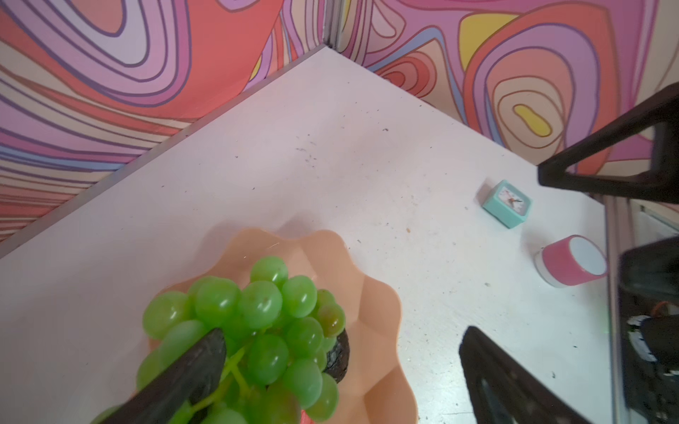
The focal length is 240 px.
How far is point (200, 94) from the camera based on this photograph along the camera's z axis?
0.42 m

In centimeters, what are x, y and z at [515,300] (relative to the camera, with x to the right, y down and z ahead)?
(25.8, 12.8, 35.1)

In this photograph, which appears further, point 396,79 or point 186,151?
point 396,79

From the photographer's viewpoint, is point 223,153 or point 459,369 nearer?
point 459,369

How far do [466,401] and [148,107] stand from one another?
22.63 inches

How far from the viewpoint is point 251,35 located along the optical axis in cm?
44.8

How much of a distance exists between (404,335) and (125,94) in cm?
48.5

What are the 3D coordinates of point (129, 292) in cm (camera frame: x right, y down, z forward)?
(-24.7, 9.2, 27.5)

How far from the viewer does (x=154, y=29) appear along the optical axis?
32.0 cm

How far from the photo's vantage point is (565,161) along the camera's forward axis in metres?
0.15

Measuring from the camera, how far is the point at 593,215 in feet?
1.52

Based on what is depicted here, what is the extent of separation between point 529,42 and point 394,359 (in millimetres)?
561

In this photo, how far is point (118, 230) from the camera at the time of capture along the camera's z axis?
305mm

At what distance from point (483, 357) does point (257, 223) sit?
1.031 feet

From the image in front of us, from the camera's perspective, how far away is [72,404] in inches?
8.82

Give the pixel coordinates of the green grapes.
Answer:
(264, 304)

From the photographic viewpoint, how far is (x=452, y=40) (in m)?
0.51

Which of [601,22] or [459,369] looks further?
[601,22]
